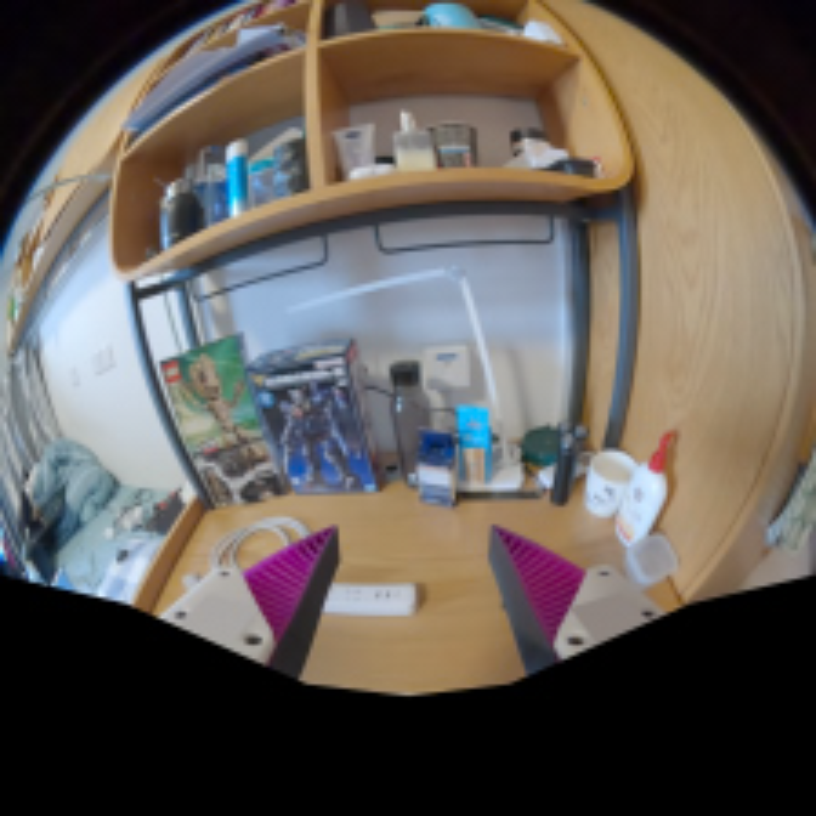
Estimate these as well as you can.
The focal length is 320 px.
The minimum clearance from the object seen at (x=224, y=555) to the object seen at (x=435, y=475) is 0.22 m.
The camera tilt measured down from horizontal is 27°.
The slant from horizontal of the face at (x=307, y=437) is 87°.
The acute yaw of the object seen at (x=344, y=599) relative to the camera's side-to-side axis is 1°.
